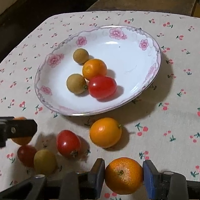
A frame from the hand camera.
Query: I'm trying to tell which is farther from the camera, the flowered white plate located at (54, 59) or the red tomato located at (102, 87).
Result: Of the flowered white plate located at (54, 59) and the red tomato located at (102, 87), the one farther from the camera is the flowered white plate.
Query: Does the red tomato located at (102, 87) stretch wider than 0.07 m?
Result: no
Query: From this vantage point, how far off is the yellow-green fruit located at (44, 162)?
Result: The distance between the lens and the yellow-green fruit located at (44, 162) is 199 mm.
